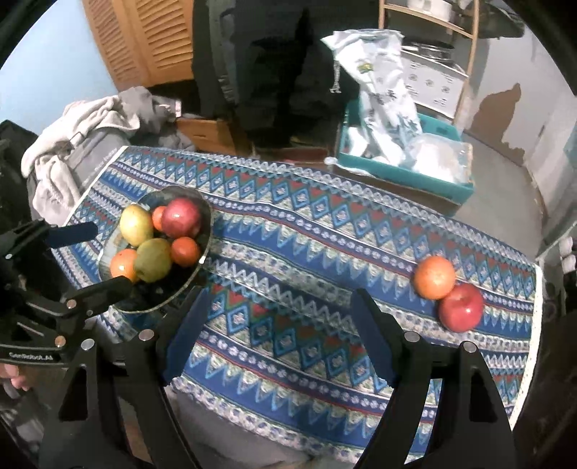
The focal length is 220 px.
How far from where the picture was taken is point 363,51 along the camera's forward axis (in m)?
0.334

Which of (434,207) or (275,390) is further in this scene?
(434,207)

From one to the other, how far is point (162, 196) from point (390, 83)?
1.950 feet

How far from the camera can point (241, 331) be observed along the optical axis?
10.30 inches

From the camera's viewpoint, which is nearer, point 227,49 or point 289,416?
point 289,416

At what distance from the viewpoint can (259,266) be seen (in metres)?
0.302

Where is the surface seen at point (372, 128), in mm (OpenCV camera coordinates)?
(221, -249, 452)

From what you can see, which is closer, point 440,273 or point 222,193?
point 440,273

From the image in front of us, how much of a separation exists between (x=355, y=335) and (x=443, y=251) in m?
0.201

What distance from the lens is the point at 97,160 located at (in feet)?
1.600

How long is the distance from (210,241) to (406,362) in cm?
27.2

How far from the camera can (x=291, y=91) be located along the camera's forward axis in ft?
1.791

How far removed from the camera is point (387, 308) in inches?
10.85

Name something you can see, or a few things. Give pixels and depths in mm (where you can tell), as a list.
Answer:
- yellow pear [135,224]: 329 mm
- green pear [153,260]: 285 mm
- blue patterned tablecloth [307,253]: 318 mm
- teal bin [408,173]: 407 mm
- red apple [462,307]: 206 mm
- dark glass plate [206,216]

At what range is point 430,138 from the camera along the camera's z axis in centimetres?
38.9

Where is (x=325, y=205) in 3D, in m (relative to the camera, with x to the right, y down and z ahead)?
(0.073, -0.045, 0.349)

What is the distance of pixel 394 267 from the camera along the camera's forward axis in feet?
0.988

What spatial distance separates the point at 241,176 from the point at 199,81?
43.1cm
